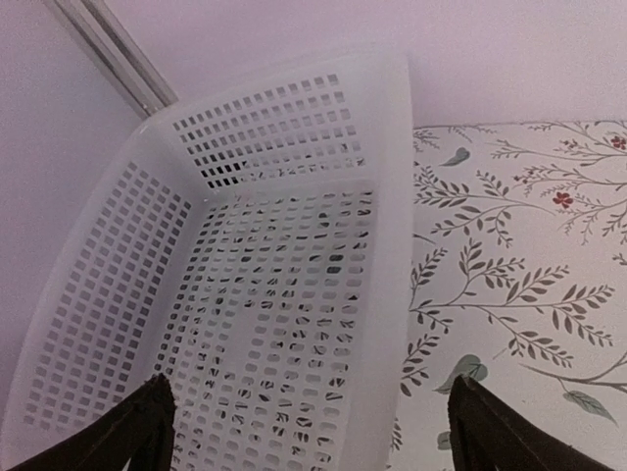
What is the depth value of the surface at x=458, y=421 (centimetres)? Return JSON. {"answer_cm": 8.5}
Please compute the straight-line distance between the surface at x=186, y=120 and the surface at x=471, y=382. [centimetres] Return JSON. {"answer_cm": 29.0}
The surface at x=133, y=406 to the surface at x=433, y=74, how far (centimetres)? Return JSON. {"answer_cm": 27.6}
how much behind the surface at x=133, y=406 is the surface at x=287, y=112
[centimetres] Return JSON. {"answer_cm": 17.9}
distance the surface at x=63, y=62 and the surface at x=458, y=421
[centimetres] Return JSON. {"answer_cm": 35.9}
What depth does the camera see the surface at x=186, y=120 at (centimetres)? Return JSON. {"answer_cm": 27.8}
